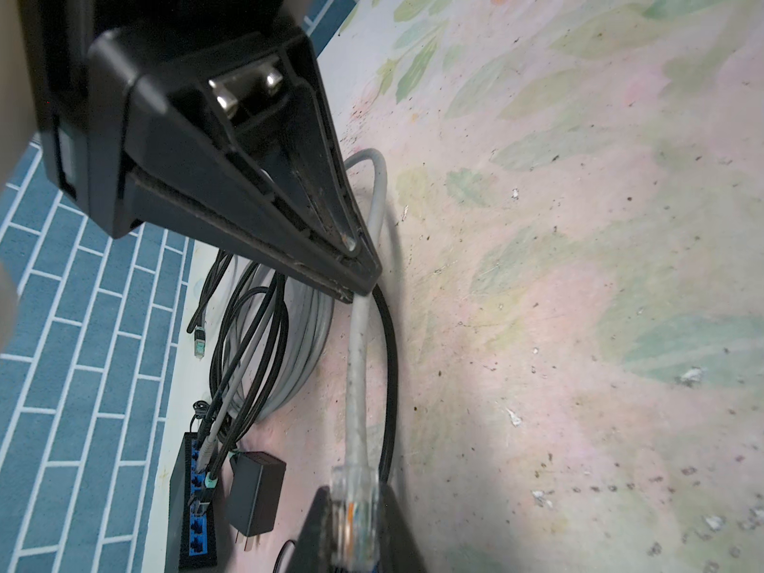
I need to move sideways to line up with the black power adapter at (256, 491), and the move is 7 cm to the left.
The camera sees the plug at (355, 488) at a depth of 9 cm.
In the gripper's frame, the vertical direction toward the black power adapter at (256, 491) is down.
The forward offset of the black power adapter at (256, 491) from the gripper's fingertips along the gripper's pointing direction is 10 cm.
